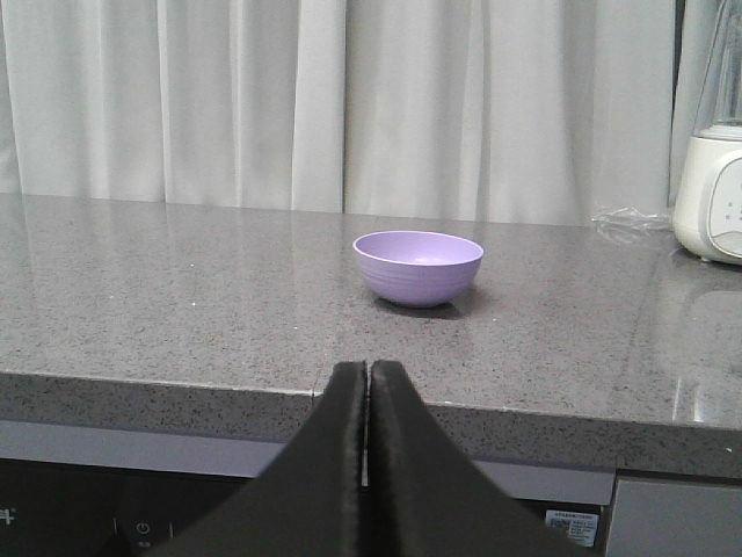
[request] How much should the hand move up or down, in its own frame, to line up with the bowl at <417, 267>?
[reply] Down 126 millimetres
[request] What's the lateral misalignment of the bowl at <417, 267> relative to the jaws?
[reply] Right 47 millimetres
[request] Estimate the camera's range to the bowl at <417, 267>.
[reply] Around 531 millimetres
